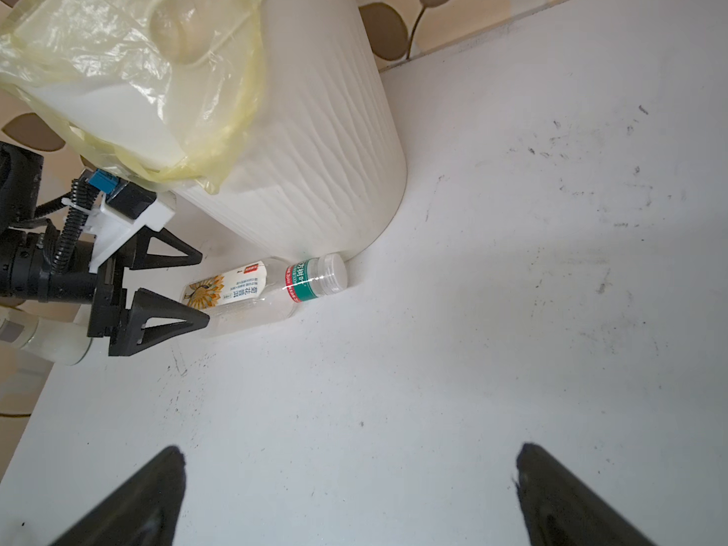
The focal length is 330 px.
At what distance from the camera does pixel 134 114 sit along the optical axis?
0.614 ft

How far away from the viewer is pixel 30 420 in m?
0.532

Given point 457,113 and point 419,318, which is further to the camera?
point 457,113

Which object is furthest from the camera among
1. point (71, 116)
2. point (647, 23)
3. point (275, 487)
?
point (647, 23)

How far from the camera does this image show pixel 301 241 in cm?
34.8

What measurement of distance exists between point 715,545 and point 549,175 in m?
0.279

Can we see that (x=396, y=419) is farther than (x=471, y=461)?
Yes

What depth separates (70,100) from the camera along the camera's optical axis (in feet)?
0.613

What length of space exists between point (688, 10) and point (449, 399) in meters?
0.445

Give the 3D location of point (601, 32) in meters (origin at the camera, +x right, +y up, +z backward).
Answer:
(0.269, 0.257, -0.390)

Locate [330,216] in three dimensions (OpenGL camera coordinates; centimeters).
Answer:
(-3.2, 5.2, -32.9)

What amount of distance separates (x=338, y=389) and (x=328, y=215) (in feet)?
0.536

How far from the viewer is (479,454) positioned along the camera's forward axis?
266 millimetres

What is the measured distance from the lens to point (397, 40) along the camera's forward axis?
52.2 cm

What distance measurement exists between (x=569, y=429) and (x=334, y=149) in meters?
0.272

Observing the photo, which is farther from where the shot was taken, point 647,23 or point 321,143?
point 647,23

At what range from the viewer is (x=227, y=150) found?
21.6 centimetres

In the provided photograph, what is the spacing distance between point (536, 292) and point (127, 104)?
324 millimetres

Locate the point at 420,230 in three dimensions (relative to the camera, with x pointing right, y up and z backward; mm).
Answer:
(63, 43, -373)

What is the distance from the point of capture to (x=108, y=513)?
0.065m

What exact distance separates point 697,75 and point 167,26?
0.443 meters

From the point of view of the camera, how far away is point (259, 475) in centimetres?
33.2

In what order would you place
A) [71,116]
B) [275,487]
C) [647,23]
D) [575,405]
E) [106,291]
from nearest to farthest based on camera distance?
[71,116], [575,405], [106,291], [275,487], [647,23]
